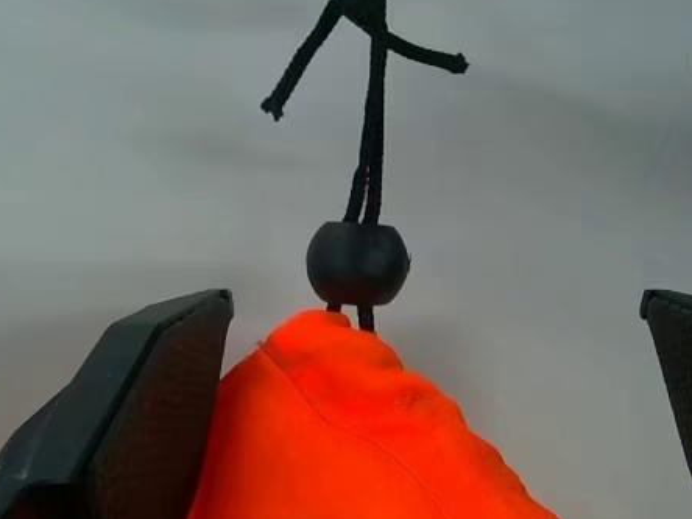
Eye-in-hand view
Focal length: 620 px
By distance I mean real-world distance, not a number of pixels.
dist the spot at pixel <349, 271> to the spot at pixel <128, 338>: 3.7 cm
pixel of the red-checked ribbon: not found
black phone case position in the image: not visible
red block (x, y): not visible
